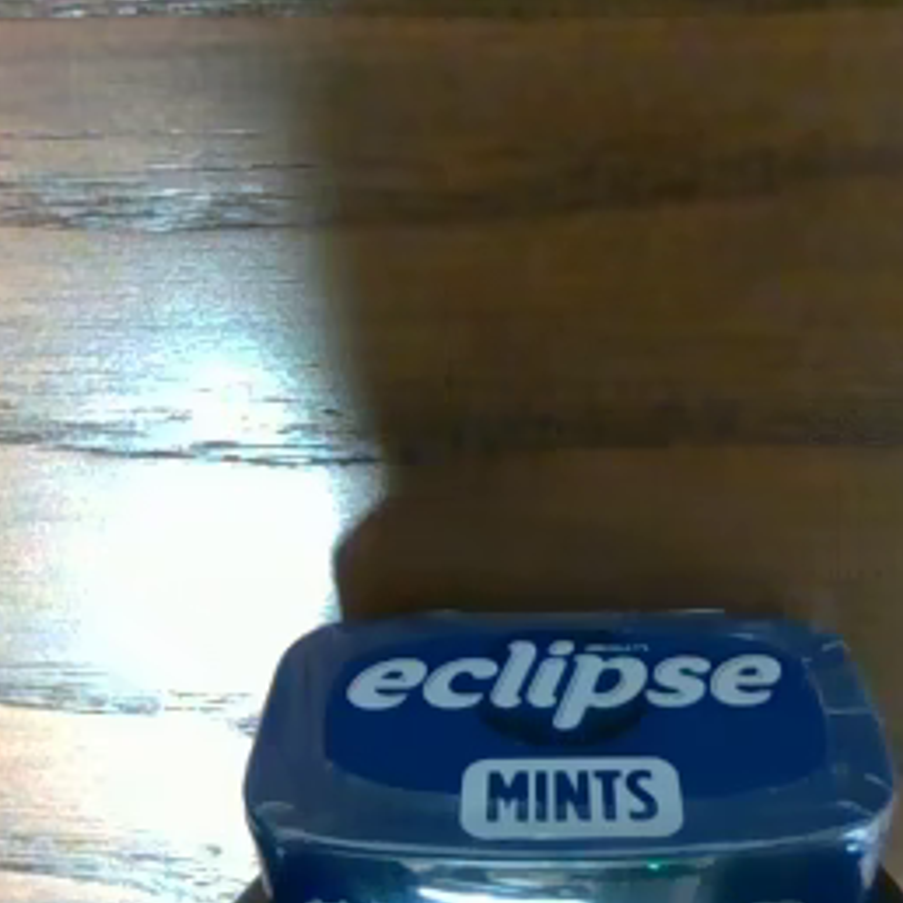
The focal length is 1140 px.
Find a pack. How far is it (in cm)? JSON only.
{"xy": [568, 796], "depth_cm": 6.7}
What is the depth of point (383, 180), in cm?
6.9
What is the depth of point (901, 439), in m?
0.076
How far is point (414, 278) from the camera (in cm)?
7.2
